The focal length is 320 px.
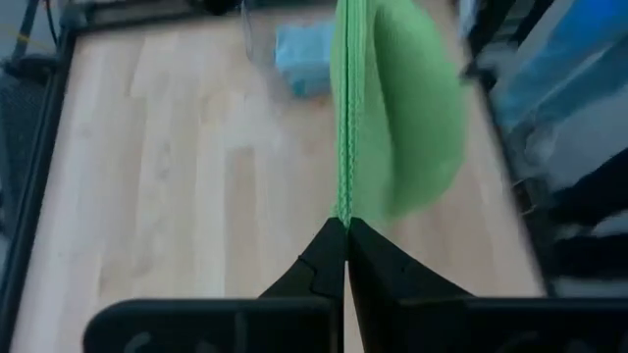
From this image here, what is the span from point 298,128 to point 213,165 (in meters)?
0.147

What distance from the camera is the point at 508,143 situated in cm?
47.5

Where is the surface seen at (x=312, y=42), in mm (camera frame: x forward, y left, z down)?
(498, 6, -215)

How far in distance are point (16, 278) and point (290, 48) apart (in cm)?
52.4

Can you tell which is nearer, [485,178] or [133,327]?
[133,327]

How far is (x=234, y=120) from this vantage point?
52.4 centimetres

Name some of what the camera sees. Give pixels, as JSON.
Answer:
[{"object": "green towel", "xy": [343, 200]}]

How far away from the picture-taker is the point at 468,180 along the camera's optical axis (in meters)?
0.461

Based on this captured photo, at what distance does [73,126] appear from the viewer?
0.542 m

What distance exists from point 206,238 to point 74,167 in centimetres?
26.7

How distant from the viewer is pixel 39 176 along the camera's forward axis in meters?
0.507

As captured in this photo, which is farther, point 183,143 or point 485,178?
point 183,143

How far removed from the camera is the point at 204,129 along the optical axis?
1.712 feet

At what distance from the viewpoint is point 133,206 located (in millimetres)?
487

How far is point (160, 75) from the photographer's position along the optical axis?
56.4 centimetres

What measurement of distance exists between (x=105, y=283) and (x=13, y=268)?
136mm

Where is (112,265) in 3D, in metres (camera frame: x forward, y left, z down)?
(0.459, 0.298, 0.125)
